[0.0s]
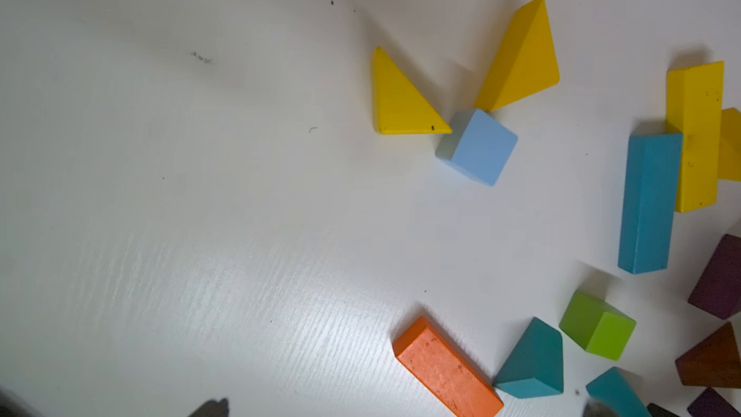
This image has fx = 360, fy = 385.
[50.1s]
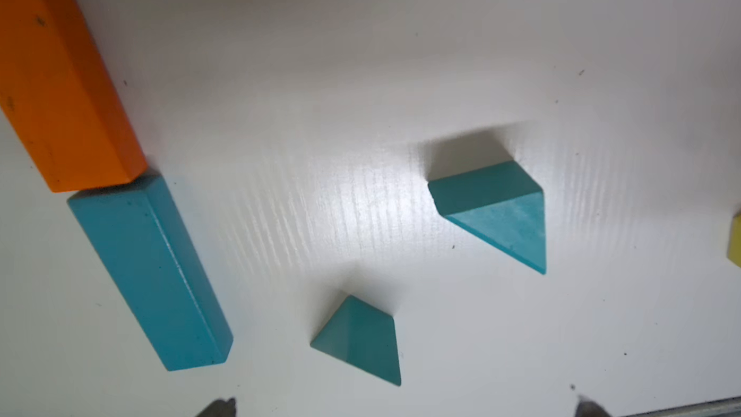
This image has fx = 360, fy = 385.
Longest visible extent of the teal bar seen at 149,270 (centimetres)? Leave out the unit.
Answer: 9.0
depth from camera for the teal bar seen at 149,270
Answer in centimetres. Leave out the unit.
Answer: 14.8
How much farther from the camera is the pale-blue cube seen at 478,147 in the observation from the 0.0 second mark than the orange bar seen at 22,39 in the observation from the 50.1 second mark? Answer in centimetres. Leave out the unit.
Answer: 8.3
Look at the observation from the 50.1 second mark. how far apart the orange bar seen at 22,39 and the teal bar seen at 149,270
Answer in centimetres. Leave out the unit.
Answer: 8.2
